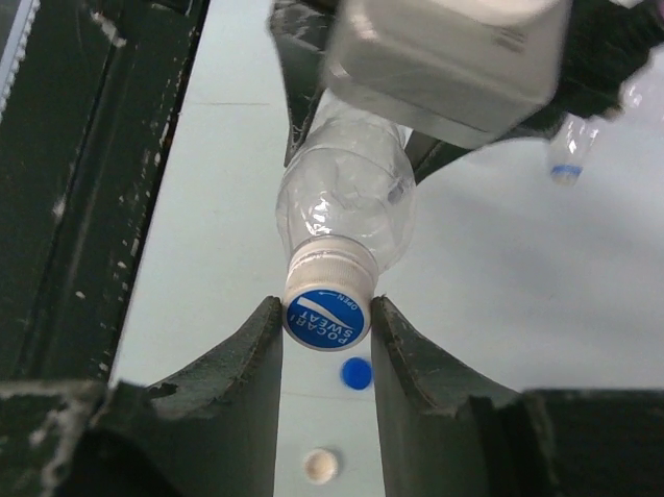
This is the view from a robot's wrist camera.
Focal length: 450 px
Looking at this frame, how far are the fingertips from the white bottle cap seen at (333,266)? Answer in millimetres. 13mm from the fingertips.
What lateral offset do the fingertips have to make up to be aligned with the blue cap seen at (357,372)? Answer in millimetres. Maybe 28mm right.
How much more must the gripper move forward for its fingers to be level with the blue cap seen at (357,372)? Answer in millimetres. I'd say 103mm.
